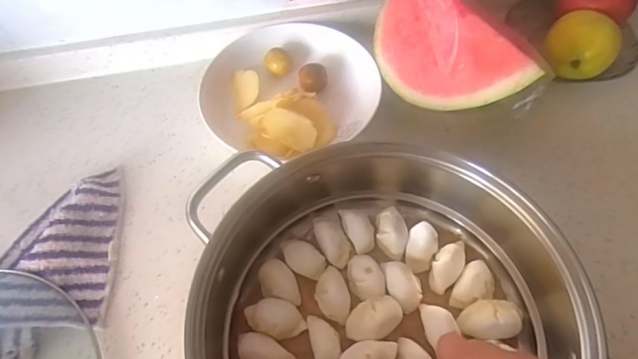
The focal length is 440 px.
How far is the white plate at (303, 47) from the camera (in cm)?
49.8
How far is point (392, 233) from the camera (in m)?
0.40
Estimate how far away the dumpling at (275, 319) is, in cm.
37.4
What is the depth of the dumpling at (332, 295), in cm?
38.3
